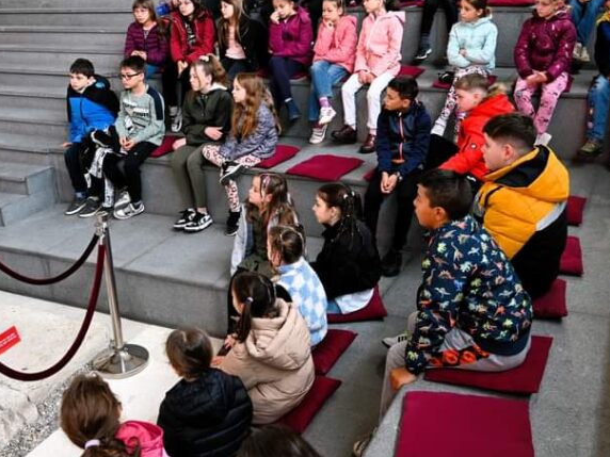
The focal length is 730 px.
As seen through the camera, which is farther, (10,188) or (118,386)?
(10,188)

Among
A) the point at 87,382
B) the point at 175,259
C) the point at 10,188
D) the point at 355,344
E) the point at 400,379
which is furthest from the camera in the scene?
the point at 10,188

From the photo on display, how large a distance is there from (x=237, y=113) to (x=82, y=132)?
1503 millimetres

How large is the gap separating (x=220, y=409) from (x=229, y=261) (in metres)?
2.18

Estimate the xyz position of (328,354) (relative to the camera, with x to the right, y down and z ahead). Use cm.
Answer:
(13, 70, 416)

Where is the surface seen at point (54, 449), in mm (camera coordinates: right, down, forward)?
(-1330, 1169, 3975)

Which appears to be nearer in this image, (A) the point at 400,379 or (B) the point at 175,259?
(A) the point at 400,379

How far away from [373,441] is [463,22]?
13.7ft

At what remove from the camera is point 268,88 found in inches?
233

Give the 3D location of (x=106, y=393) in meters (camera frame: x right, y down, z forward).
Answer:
(-0.73, 0.61, 2.75)

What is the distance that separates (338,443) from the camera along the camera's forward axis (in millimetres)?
3541

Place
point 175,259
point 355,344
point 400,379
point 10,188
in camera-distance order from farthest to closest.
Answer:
1. point 10,188
2. point 175,259
3. point 355,344
4. point 400,379

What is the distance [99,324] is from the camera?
17.0 ft

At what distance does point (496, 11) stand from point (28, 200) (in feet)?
15.0

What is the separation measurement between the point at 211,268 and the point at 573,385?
2675 mm

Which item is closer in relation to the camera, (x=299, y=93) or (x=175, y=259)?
(x=175, y=259)

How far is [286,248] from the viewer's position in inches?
155

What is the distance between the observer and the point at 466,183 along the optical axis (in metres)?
2.92

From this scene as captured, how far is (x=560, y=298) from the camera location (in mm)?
3796

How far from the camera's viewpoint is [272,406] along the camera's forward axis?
358 centimetres

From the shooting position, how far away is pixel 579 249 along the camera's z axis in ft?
14.6

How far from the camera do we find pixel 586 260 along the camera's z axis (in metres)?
4.38

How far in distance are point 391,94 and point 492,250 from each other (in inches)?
85.7
